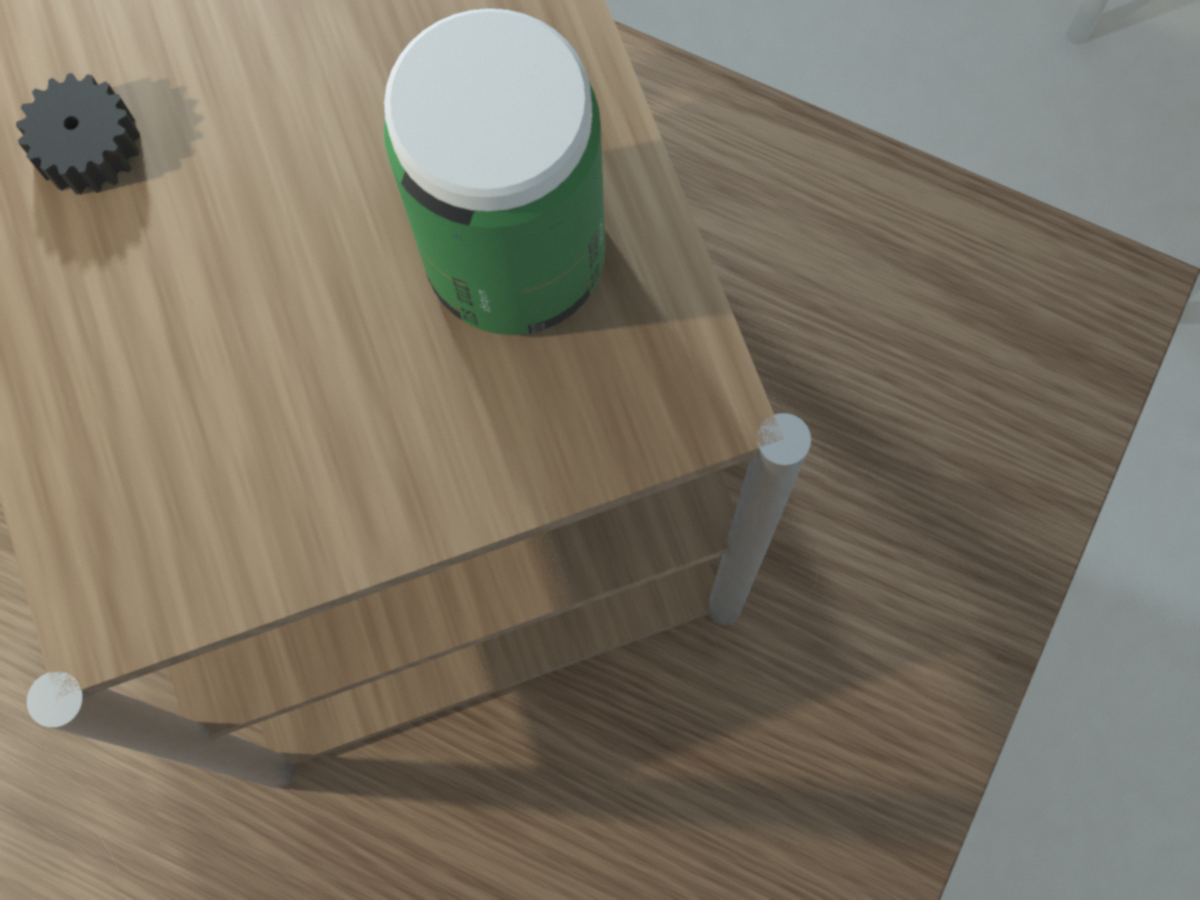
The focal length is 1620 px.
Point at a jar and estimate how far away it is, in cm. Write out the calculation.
Location: (499, 168)
Opposite edges: (394, 175), (602, 168)
Apparent size = sqrt((602 - 394)^2 + (175 - 168)^2) = 208 px
Real size: about 7.0 cm
Distance = focal length * real size / apparent size = 1620 * 7.0 / 208 = 54.5 cm
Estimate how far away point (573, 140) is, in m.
0.519
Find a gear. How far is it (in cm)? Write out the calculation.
Location: (78, 133)
Opposite edges: (47, 88), (114, 185)
Apparent size = sqrt((114 - 47)^2 + (185 - 88)^2) = 118 px
Real size: about 4.6 cm
Distance = focal length * real size / apparent size = 1620 * 4.6 / 118 = 63.2 cm
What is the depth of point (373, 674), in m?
0.806
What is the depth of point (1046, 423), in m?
1.050
